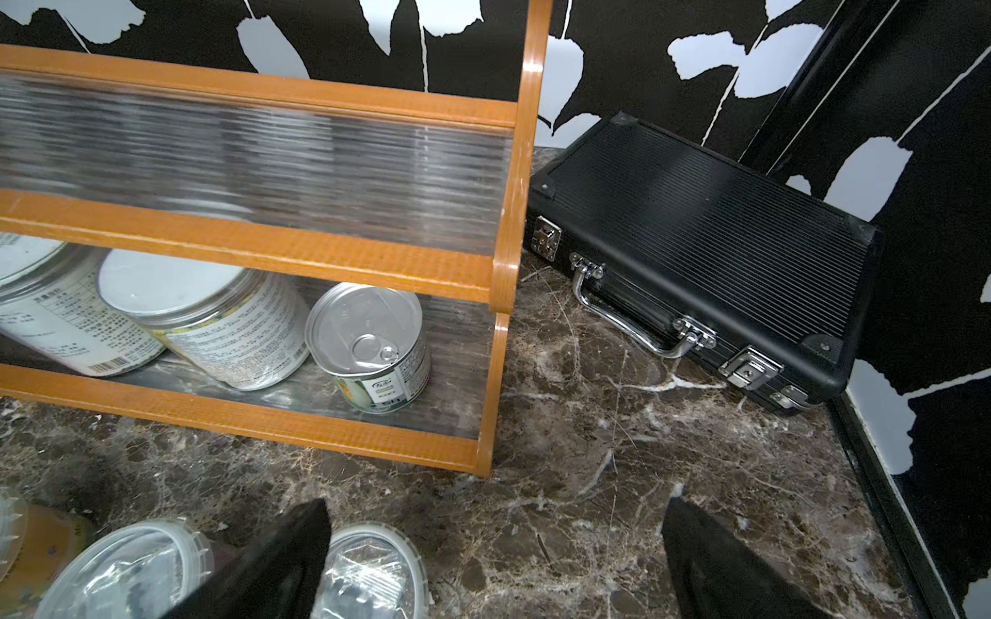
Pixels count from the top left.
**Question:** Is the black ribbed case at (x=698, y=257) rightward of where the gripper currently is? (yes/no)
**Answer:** Yes.

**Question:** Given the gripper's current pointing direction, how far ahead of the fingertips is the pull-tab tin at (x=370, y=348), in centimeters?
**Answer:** ~12.6 cm.

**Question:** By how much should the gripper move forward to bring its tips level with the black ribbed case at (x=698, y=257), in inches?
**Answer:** ~8.9 in.

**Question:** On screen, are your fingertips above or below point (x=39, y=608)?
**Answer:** Above.

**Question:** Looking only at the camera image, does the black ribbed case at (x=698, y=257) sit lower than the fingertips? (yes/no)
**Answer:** No.

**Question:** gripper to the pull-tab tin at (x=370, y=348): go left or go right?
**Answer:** Left.

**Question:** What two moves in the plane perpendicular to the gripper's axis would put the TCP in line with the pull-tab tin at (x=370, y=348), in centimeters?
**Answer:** 7.8 cm left; 2.8 cm down.

